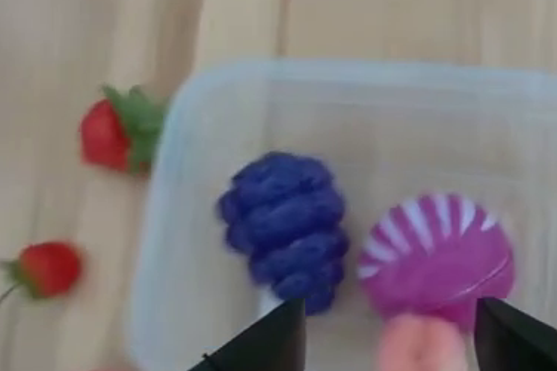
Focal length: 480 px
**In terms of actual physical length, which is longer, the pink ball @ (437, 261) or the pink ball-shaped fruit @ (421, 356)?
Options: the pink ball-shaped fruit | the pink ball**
the pink ball

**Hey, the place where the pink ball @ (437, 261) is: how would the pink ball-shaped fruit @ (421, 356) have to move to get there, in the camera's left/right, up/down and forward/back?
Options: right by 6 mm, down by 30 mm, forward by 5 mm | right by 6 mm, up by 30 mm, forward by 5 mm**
right by 6 mm, up by 30 mm, forward by 5 mm

